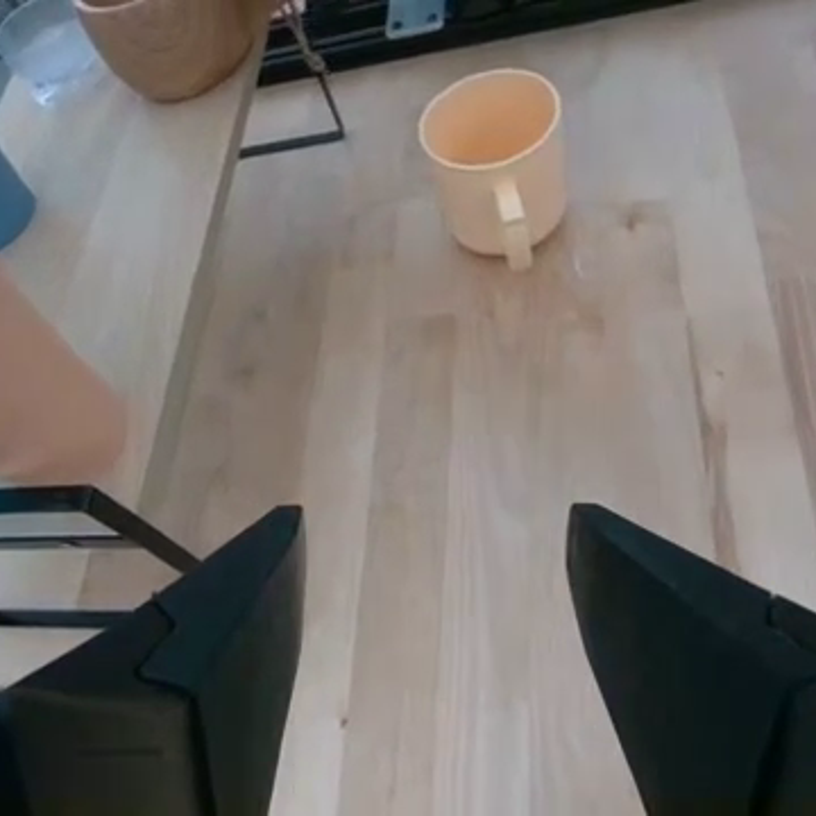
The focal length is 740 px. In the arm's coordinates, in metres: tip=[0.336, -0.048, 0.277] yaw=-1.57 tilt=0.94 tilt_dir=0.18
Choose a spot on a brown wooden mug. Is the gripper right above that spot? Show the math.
Brown wooden mug: pixel (173, 44)
Spot straight below the gripper: (547, 775)
Gap right in the image ≈ -0.153 m
Gap up in the image ≈ 0.360 m
Image right, in the arm's axes = (cos(yaw), sin(yaw)) = (cos(-1.57), sin(-1.57)) = (0.001, -1.000)
Image up, in the arm's axes = (-sin(yaw), cos(yaw)) = (1.000, 0.001)
Move = gap right × image right + gap up × image up = -0.153 × (0.001, -1.000) + 0.360 × (1.000, 0.001) = (0.360, 0.153) m
Target = tip + move = (0.336, -0.048) + (0.360, 0.153) = (0.696, 0.105) m
Length of the move = √(0.360² + 0.153²) = 0.391 m
Lined up (within 0.02 m)? 0.391 ≥ 0.02, so no
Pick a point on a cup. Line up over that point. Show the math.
Cup: pixel (490, 125)
Spot straight below the gripper: (547, 775)
Gap right in the image ≈ 0.015 m (measured parallel to the ground, though from here the point appears left of the landing spot)
Gap up in the image ≈ 0.379 m
Image right, in the arm's axes = (cos(yaw), sin(yaw)) = (cos(-1.57), sin(-1.57)) = (0.001, -1.000)
Image up, in the arm's axes = (-sin(yaw), cos(yaw)) = (1.000, 0.001)
Move = gap right × image right + gap up × image up = 0.015 × (0.001, -1.000) + 0.379 × (1.000, 0.001) = (0.379, -0.015) m
Target = tip + move = (0.336, -0.048) + (0.379, -0.015) = (0.715, -0.063) m
Length of the move = √(0.379² + (-0.015)²) = 0.379 m
Lined up before moving (within 0.02 m)? 0.379 ≥ 0.02, so no
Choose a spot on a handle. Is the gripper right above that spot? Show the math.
Handle: pixel (506, 191)
Spot straight below the gripper: (547, 775)
Gap right in the image ≈ 0.019 m (measured parallel to the ground, though from here the point appears left of the landing spot)
Gap up in the image ≈ 0.296 m
Image right, in the arm's axes = (cos(yaw), sin(yaw)) = (cos(-1.57), sin(-1.57)) = (0.001, -1.000)
Image up, in the arm's axes = (-sin(yaw), cos(yaw)) = (1.000, 0.001)
Move = gap right × image right + gap up × image up = 0.019 × (0.001, -1.000) + 0.296 × (1.000, 0.001) = (0.296, -0.019) m
Target = tip + move = (0.336, -0.048) + (0.296, -0.019) = (0.632, -0.067) m
Length of the move = √(0.296² + (-0.019)²) = 0.297 m
Lined up (within 0.02 m)? 0.297 ≥ 0.02, so no
